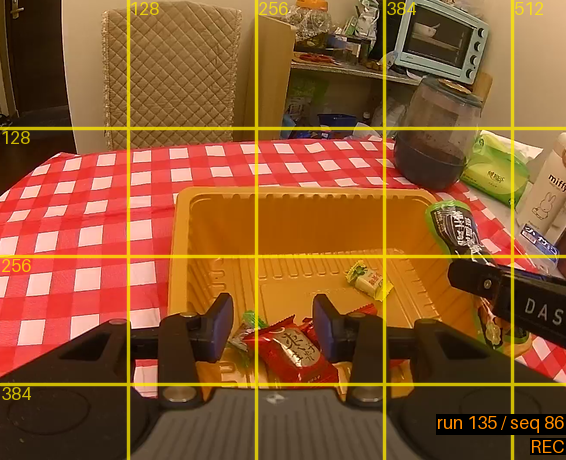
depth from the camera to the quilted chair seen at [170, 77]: 87.0 centimeters
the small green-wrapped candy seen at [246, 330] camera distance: 23.6 centimeters
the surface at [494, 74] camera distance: 100.7 centimeters
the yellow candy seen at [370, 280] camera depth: 30.0 centimeters
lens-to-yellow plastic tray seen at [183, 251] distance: 22.6 centimeters
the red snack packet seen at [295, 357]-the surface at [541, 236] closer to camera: The red snack packet seen at [295, 357]
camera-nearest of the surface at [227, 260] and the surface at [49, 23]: The surface at [227, 260]
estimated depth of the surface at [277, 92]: 90.4 centimeters
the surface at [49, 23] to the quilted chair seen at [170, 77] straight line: 214.7 centimeters
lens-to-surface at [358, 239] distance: 34.2 centimeters
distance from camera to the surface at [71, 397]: 5.0 centimeters
